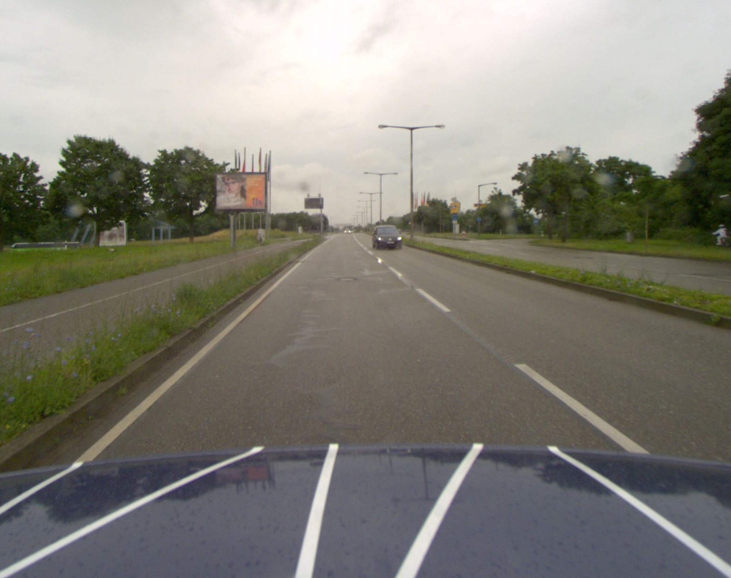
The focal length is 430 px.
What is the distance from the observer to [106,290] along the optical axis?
10.8 metres

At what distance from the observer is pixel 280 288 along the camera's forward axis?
12369 millimetres

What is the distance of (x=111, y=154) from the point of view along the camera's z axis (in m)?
45.6

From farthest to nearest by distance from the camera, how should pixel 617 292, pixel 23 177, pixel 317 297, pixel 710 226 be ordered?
pixel 23 177 > pixel 710 226 > pixel 317 297 > pixel 617 292

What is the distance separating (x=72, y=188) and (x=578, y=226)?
58.4 m

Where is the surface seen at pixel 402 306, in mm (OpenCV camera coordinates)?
(720, 330, 9249)

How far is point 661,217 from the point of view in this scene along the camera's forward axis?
124 feet

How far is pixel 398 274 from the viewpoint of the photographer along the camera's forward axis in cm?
1506

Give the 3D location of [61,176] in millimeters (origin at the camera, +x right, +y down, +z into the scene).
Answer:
(-35461, -12970, 45565)

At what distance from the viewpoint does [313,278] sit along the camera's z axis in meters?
14.2

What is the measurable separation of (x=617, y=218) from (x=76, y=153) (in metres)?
60.3

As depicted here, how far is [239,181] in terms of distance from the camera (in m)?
29.0

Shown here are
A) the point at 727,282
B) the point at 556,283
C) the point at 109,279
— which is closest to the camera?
the point at 556,283

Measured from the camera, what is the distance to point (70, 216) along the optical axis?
49.5 metres

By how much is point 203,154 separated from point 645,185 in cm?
4964

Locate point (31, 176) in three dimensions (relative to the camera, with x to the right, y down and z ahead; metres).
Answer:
(-39.25, -12.97, 45.66)

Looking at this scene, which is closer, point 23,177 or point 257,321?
point 257,321

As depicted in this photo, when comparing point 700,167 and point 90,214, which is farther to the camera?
point 90,214

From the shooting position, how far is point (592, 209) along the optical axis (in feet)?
152

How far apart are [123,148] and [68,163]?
611 centimetres

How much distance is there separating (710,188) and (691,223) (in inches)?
440

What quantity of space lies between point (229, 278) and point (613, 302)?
26.6 feet

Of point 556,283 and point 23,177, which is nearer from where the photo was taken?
point 556,283
